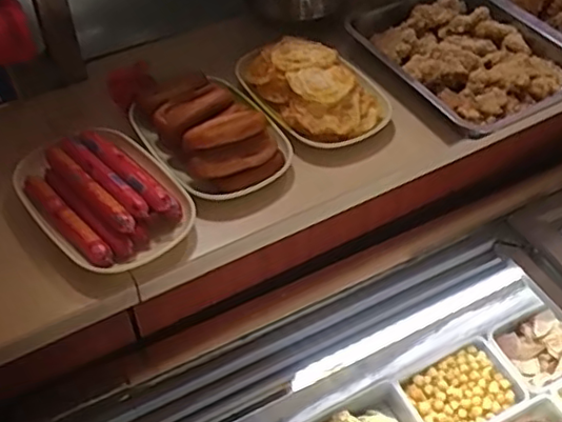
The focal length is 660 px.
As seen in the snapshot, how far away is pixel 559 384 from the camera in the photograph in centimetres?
94.6

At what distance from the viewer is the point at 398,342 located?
854 millimetres

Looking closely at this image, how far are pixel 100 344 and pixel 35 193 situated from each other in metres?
0.184

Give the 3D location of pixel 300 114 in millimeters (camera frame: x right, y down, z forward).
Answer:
(23, -116, 788)

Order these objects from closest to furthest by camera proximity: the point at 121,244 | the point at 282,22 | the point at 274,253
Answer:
the point at 121,244 < the point at 274,253 < the point at 282,22

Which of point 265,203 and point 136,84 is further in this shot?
point 136,84

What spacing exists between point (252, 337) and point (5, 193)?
1.107 feet

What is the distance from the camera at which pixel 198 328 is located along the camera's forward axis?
0.750 meters

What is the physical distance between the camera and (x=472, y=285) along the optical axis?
33.47 inches

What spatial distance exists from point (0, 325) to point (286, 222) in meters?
0.307

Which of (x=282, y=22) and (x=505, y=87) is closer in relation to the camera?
(x=505, y=87)

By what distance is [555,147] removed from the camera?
3.216 ft

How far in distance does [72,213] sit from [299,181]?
0.250 meters

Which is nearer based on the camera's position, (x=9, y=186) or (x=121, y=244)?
(x=121, y=244)

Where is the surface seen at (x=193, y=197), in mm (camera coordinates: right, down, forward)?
(-95, -15, 714)

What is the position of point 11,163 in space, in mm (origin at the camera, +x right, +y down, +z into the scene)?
(-336, -59, 821)

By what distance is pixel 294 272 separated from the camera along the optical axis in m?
0.796

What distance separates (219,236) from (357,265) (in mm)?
199

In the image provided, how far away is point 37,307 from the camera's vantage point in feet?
2.107

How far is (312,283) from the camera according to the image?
2.592 feet

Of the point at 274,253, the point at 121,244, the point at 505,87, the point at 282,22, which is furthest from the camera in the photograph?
the point at 282,22

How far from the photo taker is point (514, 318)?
100.6 centimetres

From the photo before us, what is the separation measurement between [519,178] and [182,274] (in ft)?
1.720
